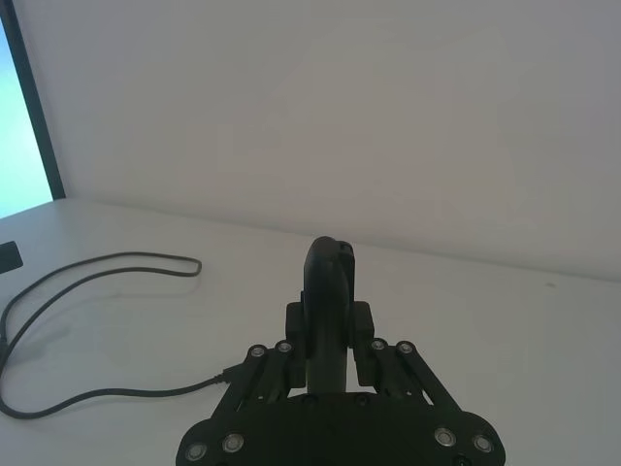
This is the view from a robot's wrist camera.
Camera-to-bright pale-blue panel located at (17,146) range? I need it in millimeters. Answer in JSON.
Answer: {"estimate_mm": 793}
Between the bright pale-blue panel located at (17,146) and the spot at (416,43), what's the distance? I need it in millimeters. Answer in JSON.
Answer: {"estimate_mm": 817}
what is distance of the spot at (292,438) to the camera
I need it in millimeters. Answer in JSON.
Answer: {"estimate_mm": 100}
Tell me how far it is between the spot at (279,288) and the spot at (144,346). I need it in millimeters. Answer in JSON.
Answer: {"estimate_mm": 163}
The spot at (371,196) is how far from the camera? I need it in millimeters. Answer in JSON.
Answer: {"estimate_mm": 587}
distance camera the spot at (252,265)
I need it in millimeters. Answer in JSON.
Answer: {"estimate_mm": 525}
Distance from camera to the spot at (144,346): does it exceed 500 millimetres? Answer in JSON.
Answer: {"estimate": false}
